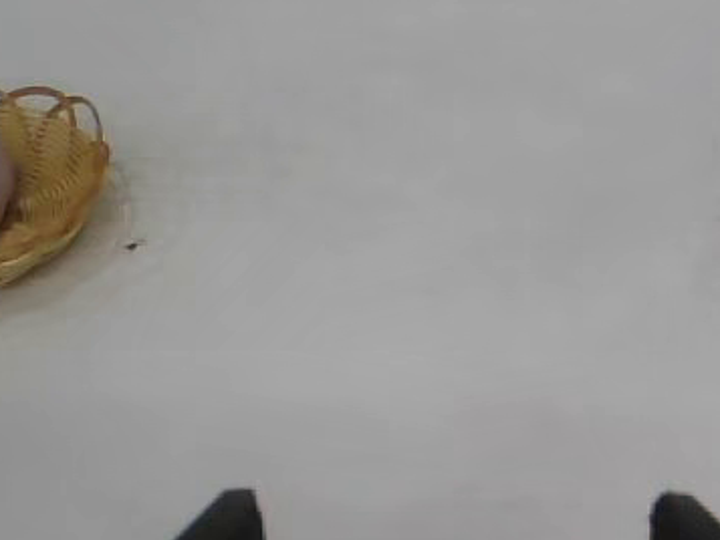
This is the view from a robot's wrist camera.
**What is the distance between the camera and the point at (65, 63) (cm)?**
about 58.4 centimeters

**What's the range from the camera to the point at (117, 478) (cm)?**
about 39.4 centimeters

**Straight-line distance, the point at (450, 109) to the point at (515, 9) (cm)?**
about 9.6 centimeters

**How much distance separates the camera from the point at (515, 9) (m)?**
about 0.582 meters

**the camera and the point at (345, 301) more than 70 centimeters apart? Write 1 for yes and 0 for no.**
0

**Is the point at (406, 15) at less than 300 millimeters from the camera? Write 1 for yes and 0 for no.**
0

